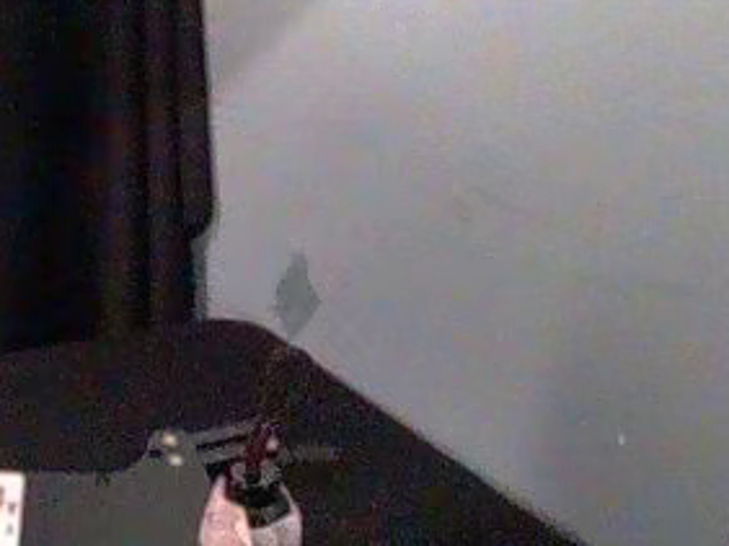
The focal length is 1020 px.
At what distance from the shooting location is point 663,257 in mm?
542

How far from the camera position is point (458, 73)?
642 millimetres

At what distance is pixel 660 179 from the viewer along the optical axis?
53.6 cm

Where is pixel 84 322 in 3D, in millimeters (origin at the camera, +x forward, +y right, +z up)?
(971, -274, -48)

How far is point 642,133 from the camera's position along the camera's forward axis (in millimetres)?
539

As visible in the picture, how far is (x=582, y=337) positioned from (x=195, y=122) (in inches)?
18.04

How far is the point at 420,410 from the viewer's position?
2.413 ft

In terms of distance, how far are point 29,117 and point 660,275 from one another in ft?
1.915

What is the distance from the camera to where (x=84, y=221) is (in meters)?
0.946

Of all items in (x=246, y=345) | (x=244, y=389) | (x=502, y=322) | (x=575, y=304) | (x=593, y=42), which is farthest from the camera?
(x=246, y=345)

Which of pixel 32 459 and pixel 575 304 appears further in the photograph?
pixel 32 459

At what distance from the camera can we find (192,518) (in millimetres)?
370

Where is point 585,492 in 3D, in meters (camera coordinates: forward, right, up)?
(0.614, 0.124, -0.126)

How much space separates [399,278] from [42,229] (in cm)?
38.0

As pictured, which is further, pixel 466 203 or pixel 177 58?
pixel 177 58

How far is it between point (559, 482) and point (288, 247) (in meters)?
0.316

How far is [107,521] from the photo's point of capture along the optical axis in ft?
1.188

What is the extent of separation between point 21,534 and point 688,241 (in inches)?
13.66

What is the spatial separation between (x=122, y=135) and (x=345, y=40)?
27.2 centimetres

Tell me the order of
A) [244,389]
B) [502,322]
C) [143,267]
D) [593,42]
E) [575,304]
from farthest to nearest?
[143,267], [244,389], [502,322], [575,304], [593,42]

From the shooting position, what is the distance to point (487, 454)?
68.1cm

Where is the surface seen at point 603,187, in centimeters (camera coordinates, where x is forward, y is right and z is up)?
(56.5, 12.4, 4.5)
